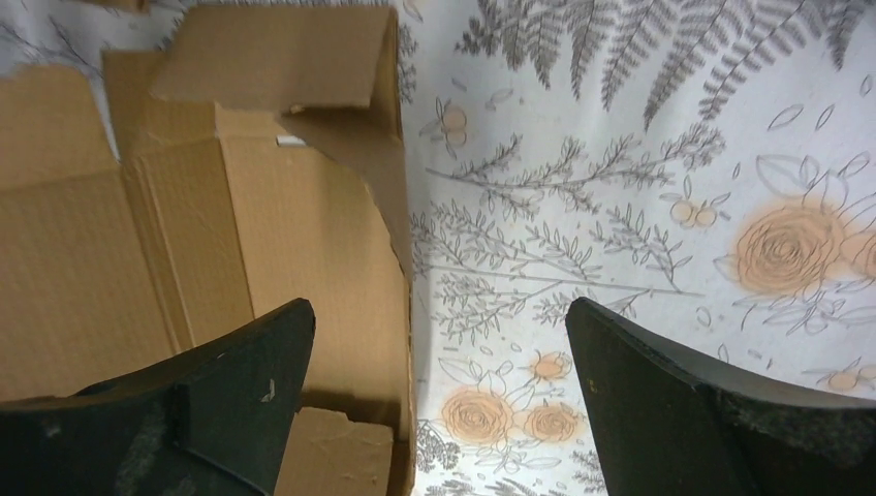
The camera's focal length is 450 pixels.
Q: Should someone behind the camera, looking the same way, grab the carton at 245,217 with their right or left hand if they want to reach across their body?
A: right
Q: To remove the part of the carton at 245,217 from the shot by discarding one half, right or left, which half goes?
A: left
